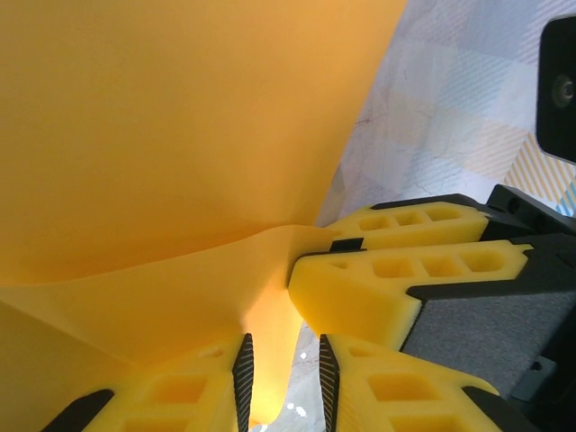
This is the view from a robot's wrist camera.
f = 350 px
In camera coordinates, the surface at (274,66) has a depth of 2.9 inches.
In camera coordinates, the surface at (493,146) has a depth of 12.6 inches.
In camera coordinates, the surface at (508,229) has a depth of 4.4 inches.
In camera coordinates, the surface at (512,68) has a depth of 9.4 inches.
